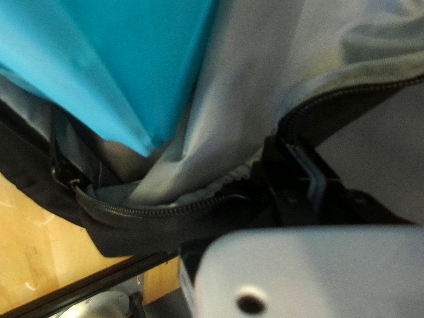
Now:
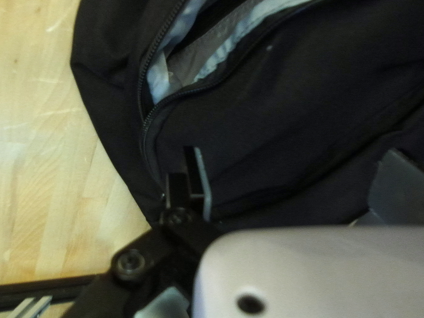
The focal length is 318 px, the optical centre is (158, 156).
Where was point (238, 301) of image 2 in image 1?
on the gripper
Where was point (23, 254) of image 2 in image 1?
out of view
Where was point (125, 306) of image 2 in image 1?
on the gripper
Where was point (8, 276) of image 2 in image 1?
out of view
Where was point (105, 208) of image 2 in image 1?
out of view
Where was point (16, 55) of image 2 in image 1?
out of view
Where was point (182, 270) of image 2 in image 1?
on the gripper
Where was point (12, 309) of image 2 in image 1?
out of view
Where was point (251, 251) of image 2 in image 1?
on the gripper
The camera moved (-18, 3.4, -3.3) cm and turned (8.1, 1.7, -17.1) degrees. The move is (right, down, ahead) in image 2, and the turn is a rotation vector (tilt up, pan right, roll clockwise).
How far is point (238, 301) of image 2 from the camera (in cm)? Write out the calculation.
Same point in image 1: it moves with the camera, so can't triangulate
Depth ≈ 6.9 cm
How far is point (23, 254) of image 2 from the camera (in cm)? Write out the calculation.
Same point in image 1: out of view, so can't triangulate
Depth ≈ 32.7 cm
